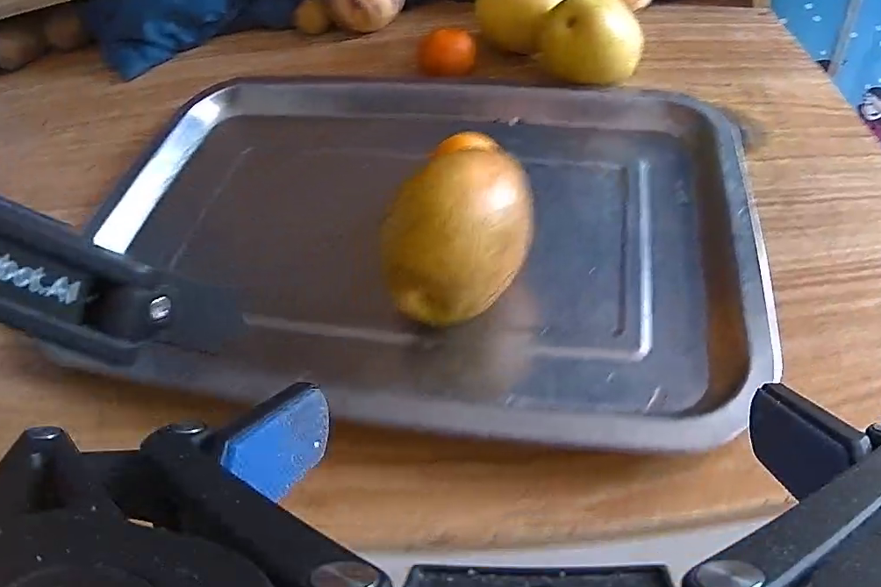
Would the metal tray at (716, 259) mostly fit inside a crop of the image's left half?
Answer: no
To get the brownish-yellow oval fruit at (457, 238) sharp after focusing on the yellow pear, would the focus have to move closer in?
Answer: yes
If a box is put right beside the yellow pear on its right-hand side in the picture, is it horizontally closer to the brownish-yellow oval fruit at (457, 238) than the yellow pear is?
Answer: no
Pushing the brownish-yellow oval fruit at (457, 238) in a straight line until it touches the yellow pear: which way does the brownish-yellow oval fruit at (457, 238) travel in the camera's view, right or left?
Answer: right
To centre the blue cloth at (162, 21) in a zoomed-in view, which direction should the image itself be dragged, left or right?
Answer: right
